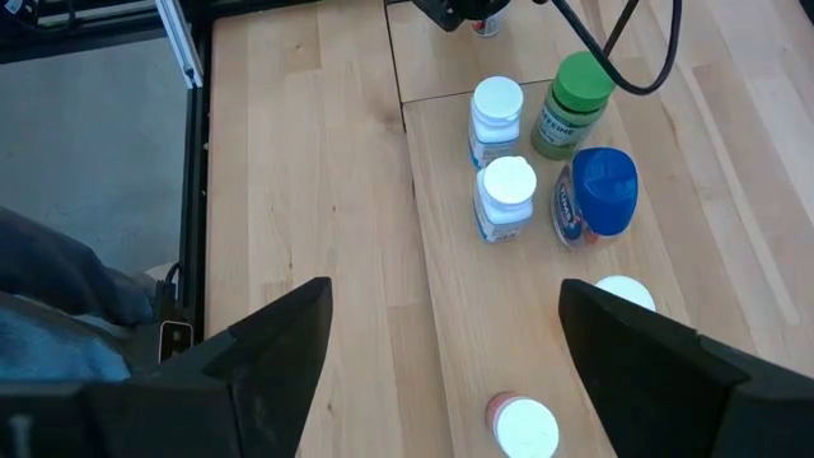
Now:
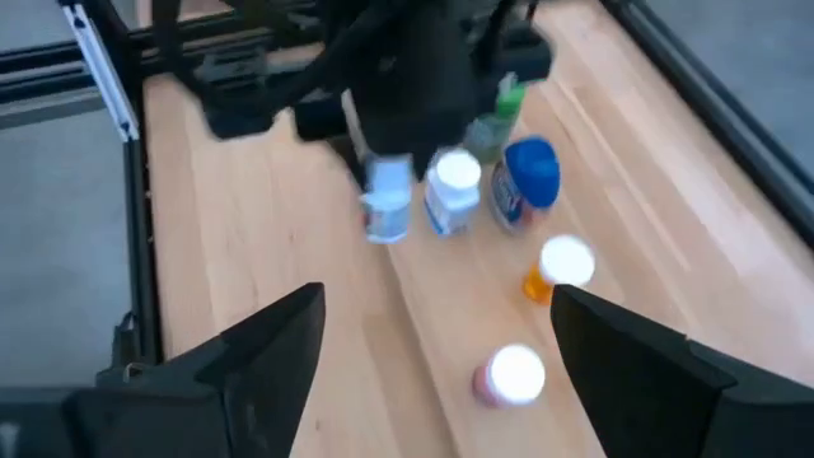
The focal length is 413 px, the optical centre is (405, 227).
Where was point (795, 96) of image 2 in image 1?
out of view
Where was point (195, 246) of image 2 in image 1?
[241, 207]
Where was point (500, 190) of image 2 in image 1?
[561, 201]
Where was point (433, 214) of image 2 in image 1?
[478, 217]
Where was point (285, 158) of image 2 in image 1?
[339, 123]
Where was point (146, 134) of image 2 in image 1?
[211, 80]
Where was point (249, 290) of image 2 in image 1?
[285, 263]
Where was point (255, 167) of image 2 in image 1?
[307, 130]
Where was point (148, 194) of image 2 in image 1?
[206, 145]
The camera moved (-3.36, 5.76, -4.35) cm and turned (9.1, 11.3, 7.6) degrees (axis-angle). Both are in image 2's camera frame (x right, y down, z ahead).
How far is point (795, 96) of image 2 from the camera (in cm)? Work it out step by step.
Match in image 1: out of view, so can't triangulate
Depth: about 169.8 cm
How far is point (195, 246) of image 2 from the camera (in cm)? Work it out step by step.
Match in image 1: (241, 207)
Lens distortion: small
With the camera's turn undone = (241, 207) rotated by (-9.1, -11.3, -7.6) degrees = (138, 305)
Parallax in y = 305 - 246 = 59 px
Pixels from centre = 305 - 227 = 78 px
Depth = (focal length * move down - pixels from centre * move ahead) / parallax = (413 * 5.76 - 78 * (-4.35)) / 59 = (2378.88 - (-339.3)) / 59 = 2718.18 / 59 = 46.1 cm
